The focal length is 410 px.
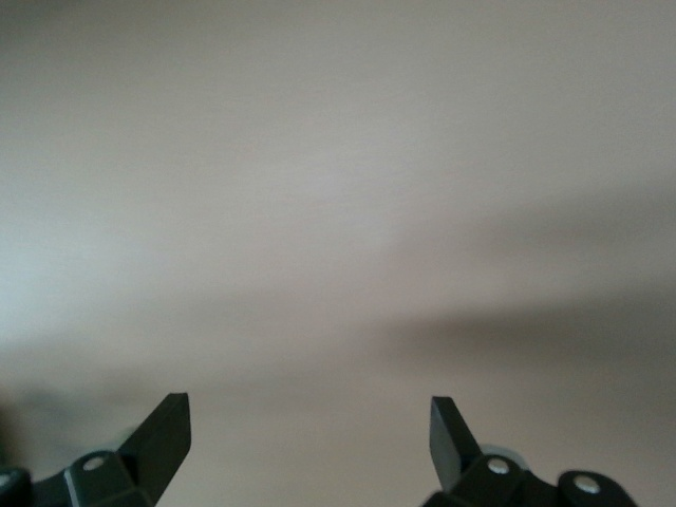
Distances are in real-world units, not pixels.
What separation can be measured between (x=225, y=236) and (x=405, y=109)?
0.17 meters

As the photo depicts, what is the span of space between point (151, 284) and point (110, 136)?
0.13 meters

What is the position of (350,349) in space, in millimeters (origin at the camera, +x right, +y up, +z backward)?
(7, -71, -309)

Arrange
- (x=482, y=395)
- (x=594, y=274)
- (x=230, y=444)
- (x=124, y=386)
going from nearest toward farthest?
(x=594, y=274) < (x=482, y=395) < (x=230, y=444) < (x=124, y=386)

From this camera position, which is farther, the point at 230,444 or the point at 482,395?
the point at 230,444

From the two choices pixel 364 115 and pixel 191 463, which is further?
pixel 191 463

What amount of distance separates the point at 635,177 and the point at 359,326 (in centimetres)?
19.8

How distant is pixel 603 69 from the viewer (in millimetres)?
232

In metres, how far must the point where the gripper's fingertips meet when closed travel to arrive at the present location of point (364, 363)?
0.15

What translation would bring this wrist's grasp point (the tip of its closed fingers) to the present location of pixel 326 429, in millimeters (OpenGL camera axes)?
(0, -80, -163)

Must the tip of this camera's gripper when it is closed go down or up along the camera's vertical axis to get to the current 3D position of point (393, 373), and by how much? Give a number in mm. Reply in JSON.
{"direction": "down", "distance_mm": 28}

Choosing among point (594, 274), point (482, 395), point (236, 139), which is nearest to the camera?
point (594, 274)

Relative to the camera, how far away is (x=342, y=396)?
318 mm

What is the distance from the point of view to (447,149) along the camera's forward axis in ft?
0.87

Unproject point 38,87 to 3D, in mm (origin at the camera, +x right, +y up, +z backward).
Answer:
(-267, 148, -357)

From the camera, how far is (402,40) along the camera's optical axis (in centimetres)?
26.2

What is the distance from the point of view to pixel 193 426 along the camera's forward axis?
0.37 m

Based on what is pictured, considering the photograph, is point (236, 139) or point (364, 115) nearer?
point (364, 115)

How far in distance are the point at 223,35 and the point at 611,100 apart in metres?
0.26

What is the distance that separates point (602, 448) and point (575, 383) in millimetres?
47

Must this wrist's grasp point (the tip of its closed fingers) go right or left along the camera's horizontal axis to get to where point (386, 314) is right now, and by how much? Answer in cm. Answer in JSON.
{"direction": "right", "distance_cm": 4.4}

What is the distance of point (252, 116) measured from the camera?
30.1 centimetres

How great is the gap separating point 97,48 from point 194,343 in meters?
0.26

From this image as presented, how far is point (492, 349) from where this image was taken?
277 millimetres

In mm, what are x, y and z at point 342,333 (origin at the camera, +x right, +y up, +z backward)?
(2, -59, -309)

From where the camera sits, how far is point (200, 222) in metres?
0.33

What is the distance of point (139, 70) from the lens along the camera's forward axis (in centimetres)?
32.4
